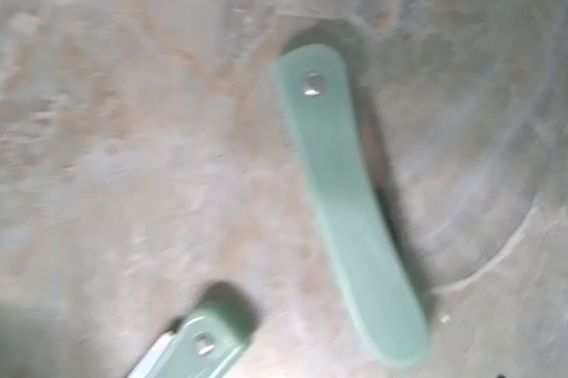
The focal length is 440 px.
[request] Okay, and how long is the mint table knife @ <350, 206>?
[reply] 10.0 cm
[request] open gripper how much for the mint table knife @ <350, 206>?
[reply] 2.1 cm
